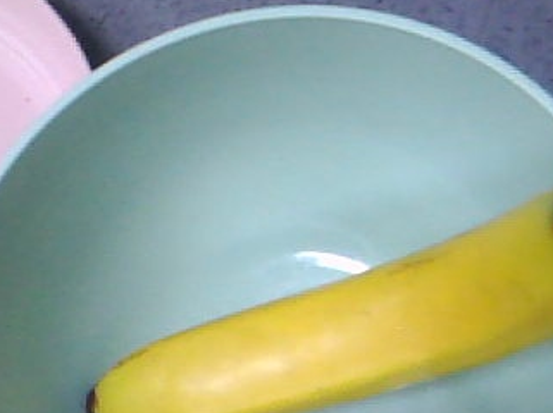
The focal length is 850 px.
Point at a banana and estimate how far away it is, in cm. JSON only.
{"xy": [531, 274], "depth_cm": 22.2}
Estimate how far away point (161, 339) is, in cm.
28.7
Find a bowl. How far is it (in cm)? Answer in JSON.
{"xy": [259, 154], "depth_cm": 29.7}
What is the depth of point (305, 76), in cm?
26.8
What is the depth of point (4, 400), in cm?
25.6
